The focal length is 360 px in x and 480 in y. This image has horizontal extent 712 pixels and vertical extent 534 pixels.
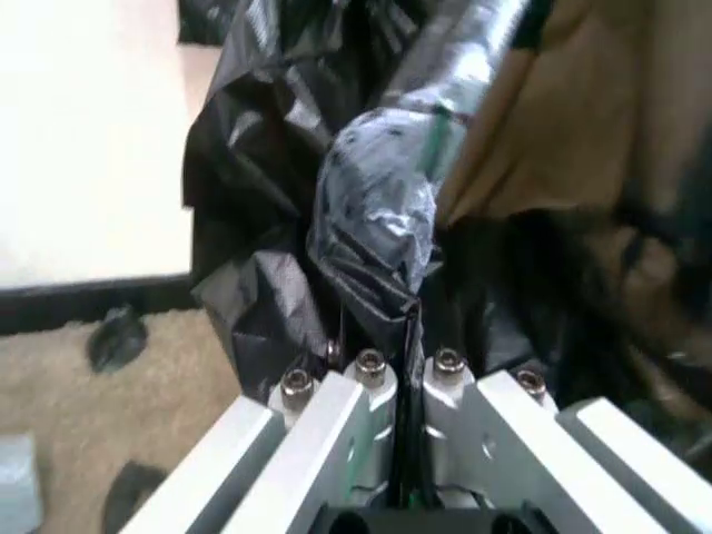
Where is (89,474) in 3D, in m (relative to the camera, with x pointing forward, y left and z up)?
(0.374, 0.277, -0.162)

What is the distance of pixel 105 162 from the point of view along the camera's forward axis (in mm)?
417

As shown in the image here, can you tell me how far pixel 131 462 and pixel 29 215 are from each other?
0.242 metres

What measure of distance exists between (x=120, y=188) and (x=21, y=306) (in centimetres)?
17.1

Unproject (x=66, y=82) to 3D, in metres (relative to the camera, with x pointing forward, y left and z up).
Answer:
(0.371, 0.298, 0.144)

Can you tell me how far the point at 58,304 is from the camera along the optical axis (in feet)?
1.525

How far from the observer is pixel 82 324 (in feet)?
1.583

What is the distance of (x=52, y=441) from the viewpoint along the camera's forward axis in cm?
38.5

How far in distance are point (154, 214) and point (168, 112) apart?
0.105 meters

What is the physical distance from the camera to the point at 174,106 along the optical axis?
1.379 feet

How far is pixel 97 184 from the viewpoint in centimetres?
42.3

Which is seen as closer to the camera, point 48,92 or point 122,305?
point 48,92

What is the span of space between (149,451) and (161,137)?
27.3 cm

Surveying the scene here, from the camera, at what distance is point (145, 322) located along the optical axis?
0.509m

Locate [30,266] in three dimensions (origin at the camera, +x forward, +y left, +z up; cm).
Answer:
(43.4, 39.2, 0.2)

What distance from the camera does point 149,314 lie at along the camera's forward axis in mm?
518

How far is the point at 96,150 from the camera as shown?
407 mm

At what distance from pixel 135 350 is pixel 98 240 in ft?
0.378

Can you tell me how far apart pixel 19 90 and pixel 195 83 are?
0.164 m
